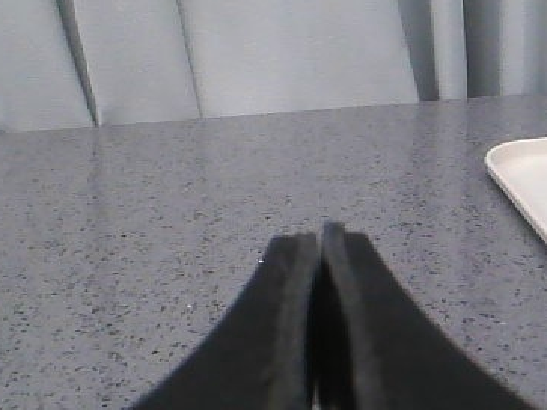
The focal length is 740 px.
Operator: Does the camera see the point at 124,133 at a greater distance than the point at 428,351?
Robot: yes
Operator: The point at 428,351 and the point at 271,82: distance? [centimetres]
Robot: It comes to 54.6 cm.
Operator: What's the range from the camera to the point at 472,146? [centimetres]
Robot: About 50.0 cm.
